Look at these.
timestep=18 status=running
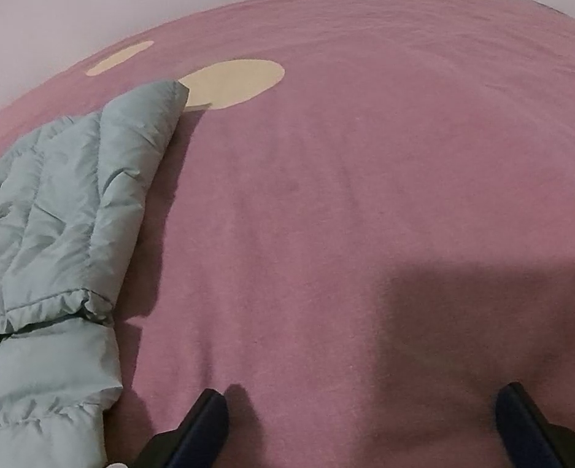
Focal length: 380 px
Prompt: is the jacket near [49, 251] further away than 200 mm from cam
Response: Nope

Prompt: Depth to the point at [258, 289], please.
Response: About 137 mm

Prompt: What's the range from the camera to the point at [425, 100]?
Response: About 218 mm

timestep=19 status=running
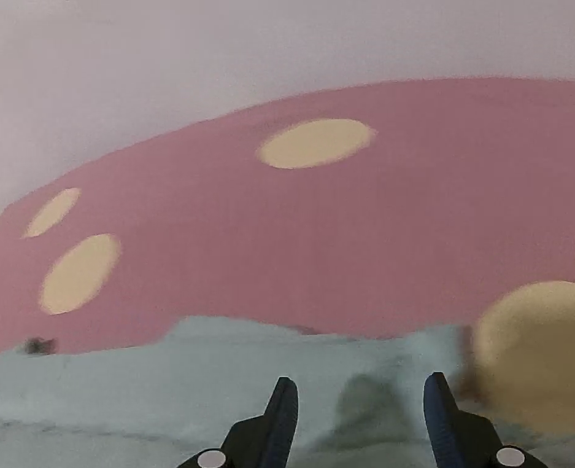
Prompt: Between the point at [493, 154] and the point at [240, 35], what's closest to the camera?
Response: The point at [493, 154]

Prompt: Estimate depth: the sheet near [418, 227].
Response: About 242 mm

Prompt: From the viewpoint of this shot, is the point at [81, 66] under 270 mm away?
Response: Nope

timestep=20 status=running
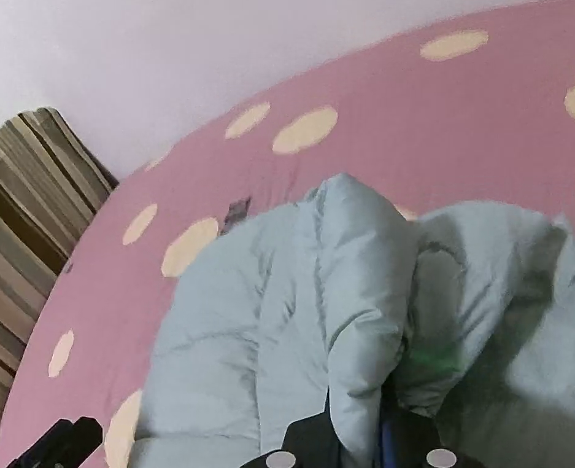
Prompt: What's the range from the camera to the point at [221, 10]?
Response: About 628 mm

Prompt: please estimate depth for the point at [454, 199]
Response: About 308 mm

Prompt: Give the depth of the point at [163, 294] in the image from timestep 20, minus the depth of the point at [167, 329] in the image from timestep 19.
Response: 257 mm

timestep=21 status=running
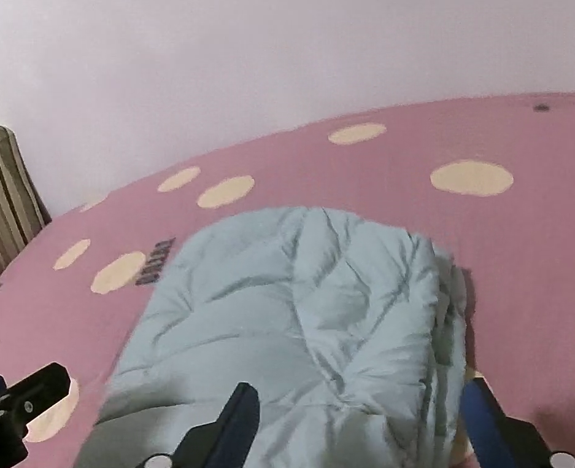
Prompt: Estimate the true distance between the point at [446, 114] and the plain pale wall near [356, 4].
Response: About 283 mm

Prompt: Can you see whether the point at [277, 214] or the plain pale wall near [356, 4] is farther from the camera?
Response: The plain pale wall near [356, 4]

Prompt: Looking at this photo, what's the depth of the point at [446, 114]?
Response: About 646 mm

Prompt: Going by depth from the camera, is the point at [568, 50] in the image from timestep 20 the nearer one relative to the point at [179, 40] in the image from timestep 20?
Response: Yep

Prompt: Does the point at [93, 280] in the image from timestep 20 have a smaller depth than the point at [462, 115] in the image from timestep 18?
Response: Nope

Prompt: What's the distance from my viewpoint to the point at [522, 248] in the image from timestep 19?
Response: About 203 mm

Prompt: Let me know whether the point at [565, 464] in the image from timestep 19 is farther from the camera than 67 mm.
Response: Yep

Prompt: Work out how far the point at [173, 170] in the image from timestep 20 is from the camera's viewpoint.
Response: About 848 mm

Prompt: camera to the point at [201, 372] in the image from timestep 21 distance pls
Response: About 201 mm

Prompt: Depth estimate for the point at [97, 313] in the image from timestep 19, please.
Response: About 280 mm

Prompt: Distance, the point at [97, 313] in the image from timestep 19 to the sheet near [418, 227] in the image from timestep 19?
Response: About 257 mm

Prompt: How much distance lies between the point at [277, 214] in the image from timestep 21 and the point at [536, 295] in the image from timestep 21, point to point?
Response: About 218 mm

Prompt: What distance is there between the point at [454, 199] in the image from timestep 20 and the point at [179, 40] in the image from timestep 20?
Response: About 656 mm

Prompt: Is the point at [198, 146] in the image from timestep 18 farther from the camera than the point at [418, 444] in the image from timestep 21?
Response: Yep

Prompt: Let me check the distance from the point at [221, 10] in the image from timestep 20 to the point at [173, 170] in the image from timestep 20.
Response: About 375 mm

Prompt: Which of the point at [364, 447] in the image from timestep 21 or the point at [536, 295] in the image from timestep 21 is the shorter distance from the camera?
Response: The point at [364, 447] in the image from timestep 21

